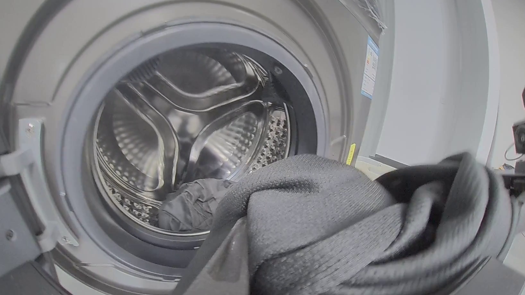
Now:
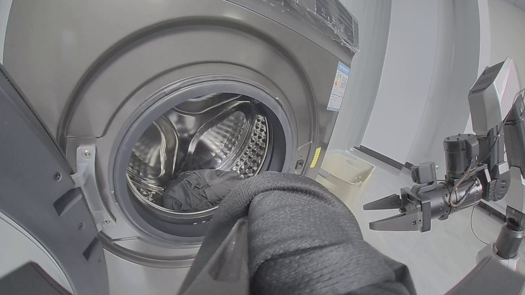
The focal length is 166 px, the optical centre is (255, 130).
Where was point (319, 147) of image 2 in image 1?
[354, 144]
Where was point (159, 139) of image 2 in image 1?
[156, 142]
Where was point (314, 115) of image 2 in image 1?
[348, 99]
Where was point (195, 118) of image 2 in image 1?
[198, 118]
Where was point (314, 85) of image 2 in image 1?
[346, 58]
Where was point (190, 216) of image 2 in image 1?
[191, 238]
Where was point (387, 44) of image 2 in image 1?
[395, 47]
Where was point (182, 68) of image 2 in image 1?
[171, 4]
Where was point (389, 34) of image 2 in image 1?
[396, 36]
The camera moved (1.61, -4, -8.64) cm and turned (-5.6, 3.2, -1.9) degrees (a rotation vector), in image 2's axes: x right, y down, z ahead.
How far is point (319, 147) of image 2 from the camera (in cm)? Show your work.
In image 1: (354, 144)
Lens distortion: too large to triangulate
Depth by eye ≈ 39.1 cm
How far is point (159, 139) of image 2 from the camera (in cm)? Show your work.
In image 1: (156, 142)
Lens distortion: too large to triangulate
Depth by eye ≈ 45.0 cm
